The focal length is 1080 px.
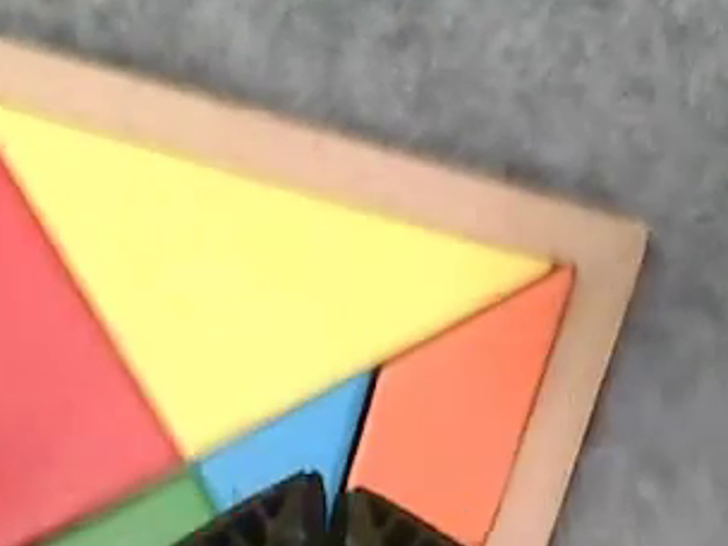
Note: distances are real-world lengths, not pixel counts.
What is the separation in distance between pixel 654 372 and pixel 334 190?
64 millimetres

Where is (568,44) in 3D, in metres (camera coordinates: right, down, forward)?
(0.034, -0.038, 0.183)

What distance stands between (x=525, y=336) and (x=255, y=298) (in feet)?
0.151

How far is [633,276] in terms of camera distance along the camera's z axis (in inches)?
7.12

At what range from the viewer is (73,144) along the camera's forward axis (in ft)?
0.603

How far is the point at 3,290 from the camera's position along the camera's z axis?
0.613 feet

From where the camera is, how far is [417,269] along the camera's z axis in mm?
179

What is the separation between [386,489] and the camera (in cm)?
18.7

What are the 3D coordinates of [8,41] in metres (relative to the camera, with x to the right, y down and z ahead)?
(-0.060, -0.039, 0.187)

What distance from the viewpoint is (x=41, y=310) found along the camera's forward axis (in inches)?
7.39

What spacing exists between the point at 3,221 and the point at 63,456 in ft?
0.139

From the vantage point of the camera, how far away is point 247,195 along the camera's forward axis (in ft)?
0.587

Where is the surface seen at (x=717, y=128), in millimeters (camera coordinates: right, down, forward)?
(59, -24, 183)

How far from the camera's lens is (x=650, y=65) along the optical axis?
0.183 metres

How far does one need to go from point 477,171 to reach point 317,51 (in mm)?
34

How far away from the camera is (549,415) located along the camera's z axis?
0.607 ft

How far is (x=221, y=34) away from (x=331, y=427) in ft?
0.228

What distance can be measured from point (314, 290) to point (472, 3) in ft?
0.179
